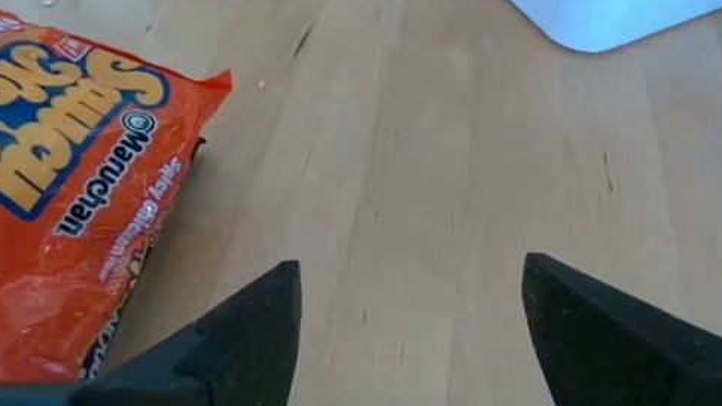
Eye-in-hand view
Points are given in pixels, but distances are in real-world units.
As the crow flies, the spot at (429, 106) to the spot at (597, 381) is 7 inches.
Out of the spot at (597, 381) and the orange packet seen at (20, 205), the one further from the camera is the orange packet seen at (20, 205).
Relative to the camera, the spot at (429, 106) sits at a depth of 10 inches.
A straight line from the spot at (203, 36) to the orange packet seen at (20, 205) would be 6 inches long.
